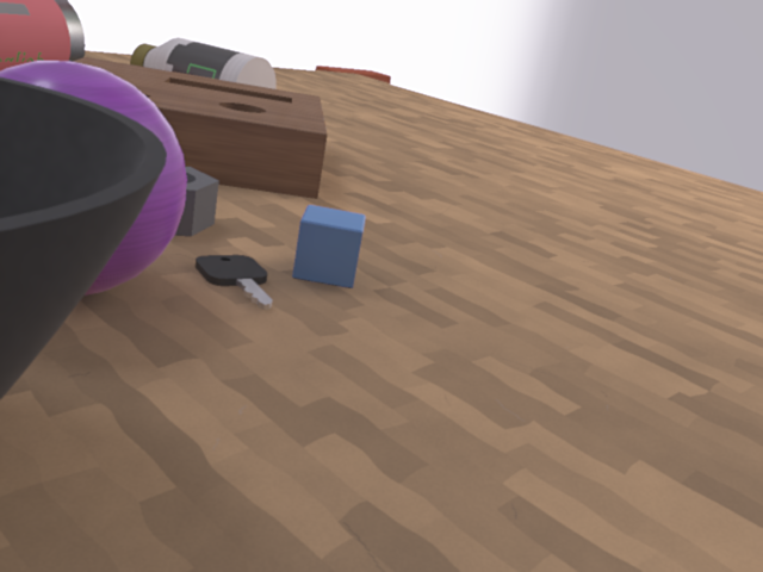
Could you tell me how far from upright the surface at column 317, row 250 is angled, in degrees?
0
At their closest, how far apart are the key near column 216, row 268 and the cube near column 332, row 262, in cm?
1.1
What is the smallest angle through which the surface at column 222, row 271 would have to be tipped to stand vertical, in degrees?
90
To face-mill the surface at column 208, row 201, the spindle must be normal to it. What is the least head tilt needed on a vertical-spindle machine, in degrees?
90
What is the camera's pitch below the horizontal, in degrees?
21
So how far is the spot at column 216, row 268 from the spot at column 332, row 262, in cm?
4.4
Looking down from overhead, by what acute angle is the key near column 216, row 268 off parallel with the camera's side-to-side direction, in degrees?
59
